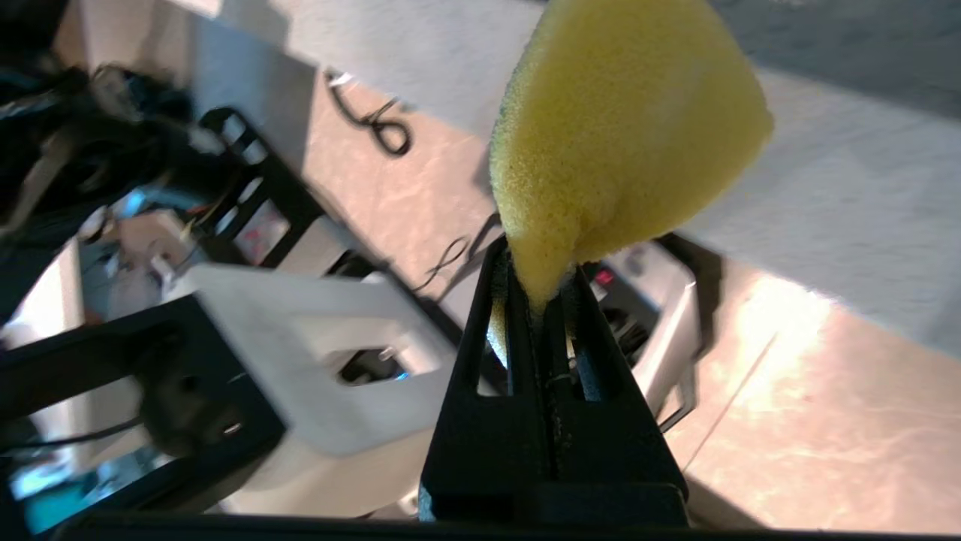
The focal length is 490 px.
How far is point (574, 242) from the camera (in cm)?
10.1
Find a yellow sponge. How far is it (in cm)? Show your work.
Pixel: (635, 125)
Edge pixels: (492, 186), (734, 42)
Size in pixels = √((734 - 492)² + (186 - 42)²) = 282 px
Physical size ≈ 6.1 cm
Distance = focal length × physical size / size in pixels = 490 × 6.1 / 282 = 10.6 cm
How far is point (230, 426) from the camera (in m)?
0.225
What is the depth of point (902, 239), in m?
0.248
